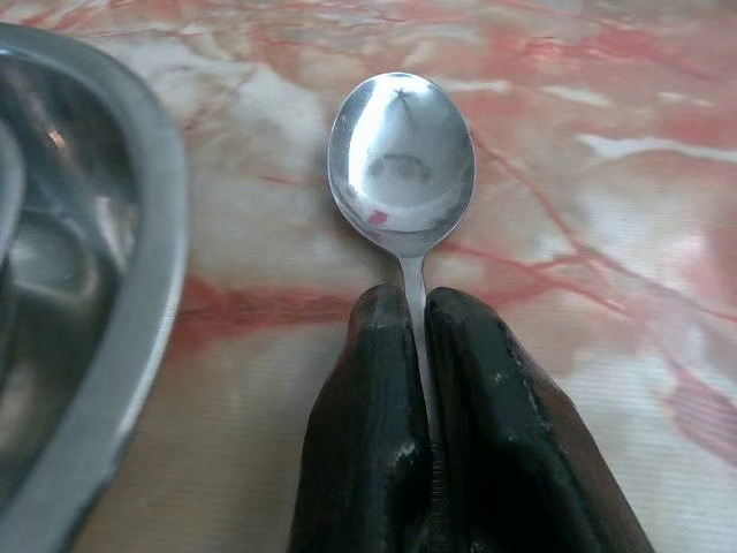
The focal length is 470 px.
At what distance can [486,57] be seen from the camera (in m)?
0.17

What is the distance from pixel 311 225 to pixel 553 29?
139 millimetres

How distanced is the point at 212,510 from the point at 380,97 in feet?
0.36

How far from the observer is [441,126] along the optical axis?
0.439 ft

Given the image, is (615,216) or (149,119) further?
(615,216)

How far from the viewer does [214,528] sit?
0.08 metres

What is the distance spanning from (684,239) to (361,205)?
8.4cm

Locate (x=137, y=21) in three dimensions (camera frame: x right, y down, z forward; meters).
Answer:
(-0.102, -0.111, 0.202)

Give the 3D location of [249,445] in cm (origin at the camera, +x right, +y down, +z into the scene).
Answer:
(-2.3, 3.3, 9.0)

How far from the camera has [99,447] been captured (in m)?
0.05

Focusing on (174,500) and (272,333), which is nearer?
(174,500)

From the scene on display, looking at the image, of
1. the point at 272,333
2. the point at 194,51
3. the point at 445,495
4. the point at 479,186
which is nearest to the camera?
the point at 445,495

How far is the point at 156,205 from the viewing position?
0.07 m

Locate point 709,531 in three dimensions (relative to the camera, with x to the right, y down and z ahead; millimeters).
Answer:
(58, 44, 80)

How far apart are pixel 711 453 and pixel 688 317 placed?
0.03m

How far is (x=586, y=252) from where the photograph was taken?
0.12 meters

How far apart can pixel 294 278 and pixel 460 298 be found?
40 mm

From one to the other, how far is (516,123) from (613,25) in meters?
0.08

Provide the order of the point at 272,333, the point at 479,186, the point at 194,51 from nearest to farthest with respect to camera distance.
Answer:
the point at 272,333
the point at 479,186
the point at 194,51

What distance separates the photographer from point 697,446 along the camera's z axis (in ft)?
0.29

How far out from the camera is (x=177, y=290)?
66 mm

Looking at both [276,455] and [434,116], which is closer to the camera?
[276,455]

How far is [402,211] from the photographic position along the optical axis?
12.7 centimetres
